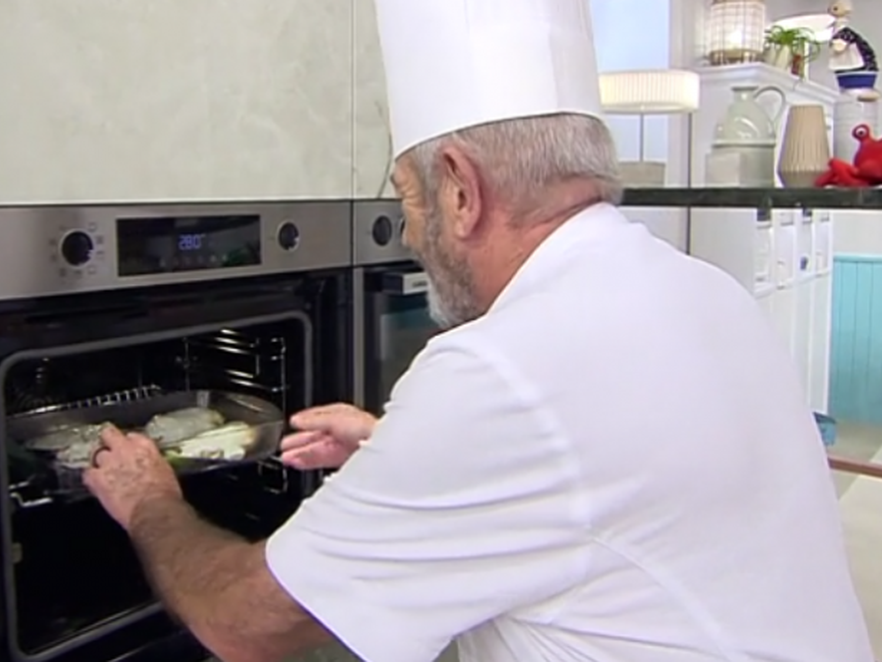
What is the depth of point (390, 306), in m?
1.477
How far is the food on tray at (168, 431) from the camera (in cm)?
135.4
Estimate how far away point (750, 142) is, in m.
2.553
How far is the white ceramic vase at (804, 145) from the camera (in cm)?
239.3
